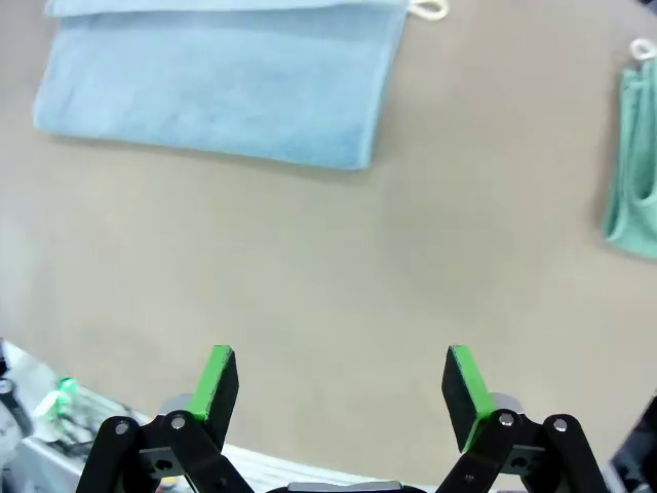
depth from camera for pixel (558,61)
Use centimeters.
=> 24.3
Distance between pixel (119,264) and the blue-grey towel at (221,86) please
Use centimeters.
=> 20.2
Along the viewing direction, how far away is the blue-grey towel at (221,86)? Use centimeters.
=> 27.5
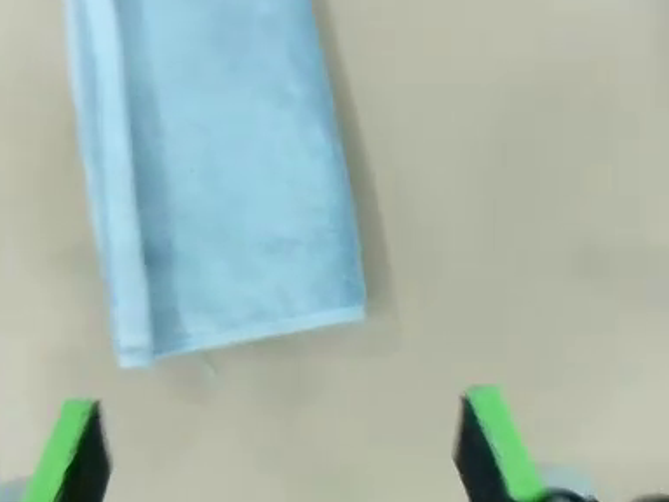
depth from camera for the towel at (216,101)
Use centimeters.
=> 36.6
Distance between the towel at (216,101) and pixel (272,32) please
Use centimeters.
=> 5.4
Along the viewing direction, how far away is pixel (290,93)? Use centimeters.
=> 36.0
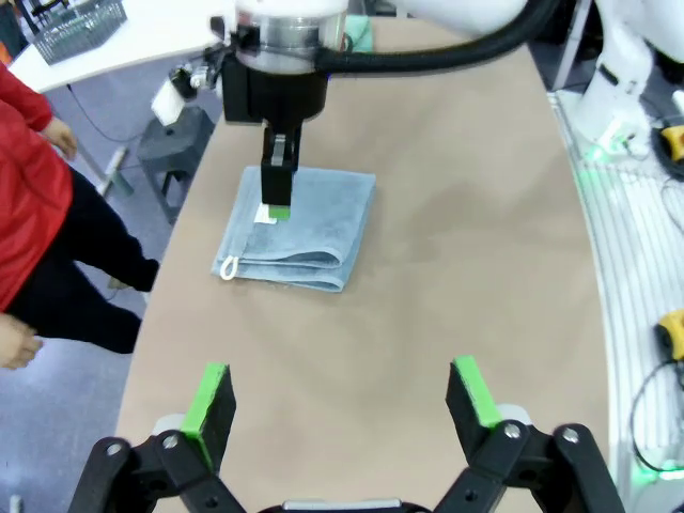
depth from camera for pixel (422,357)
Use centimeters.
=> 42.0
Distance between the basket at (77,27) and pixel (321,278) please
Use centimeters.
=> 116.5
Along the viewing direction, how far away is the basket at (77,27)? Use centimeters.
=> 84.4
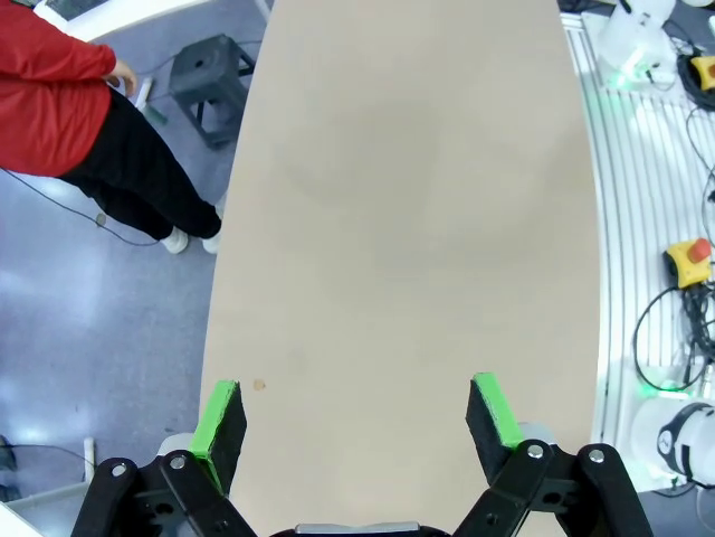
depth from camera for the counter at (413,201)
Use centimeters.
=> 59.6
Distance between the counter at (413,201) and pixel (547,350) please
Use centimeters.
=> 29.3
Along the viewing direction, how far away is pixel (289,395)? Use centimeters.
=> 57.6
